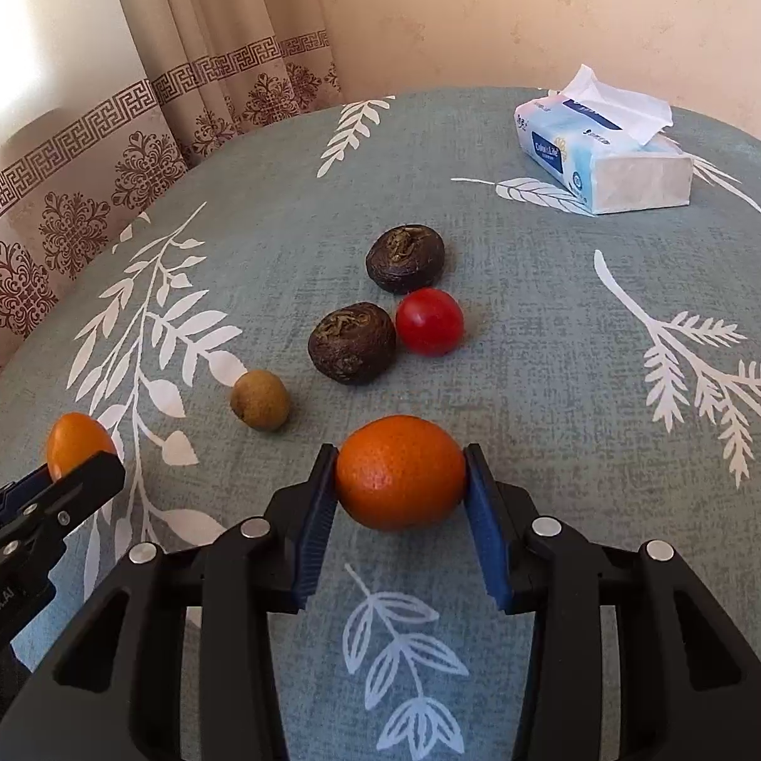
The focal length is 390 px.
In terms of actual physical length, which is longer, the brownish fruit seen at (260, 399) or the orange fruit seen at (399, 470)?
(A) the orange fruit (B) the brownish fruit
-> A
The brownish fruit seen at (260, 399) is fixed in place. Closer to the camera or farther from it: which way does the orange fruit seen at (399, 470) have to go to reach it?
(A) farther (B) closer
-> A
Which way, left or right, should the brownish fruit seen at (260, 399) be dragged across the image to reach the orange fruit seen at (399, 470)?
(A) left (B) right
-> B
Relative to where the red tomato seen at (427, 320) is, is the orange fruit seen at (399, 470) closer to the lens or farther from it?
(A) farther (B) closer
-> B
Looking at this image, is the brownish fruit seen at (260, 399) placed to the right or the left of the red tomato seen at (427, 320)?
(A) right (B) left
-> B
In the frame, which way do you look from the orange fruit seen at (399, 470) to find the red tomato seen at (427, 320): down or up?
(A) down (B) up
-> B
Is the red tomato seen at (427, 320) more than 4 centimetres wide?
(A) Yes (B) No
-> B
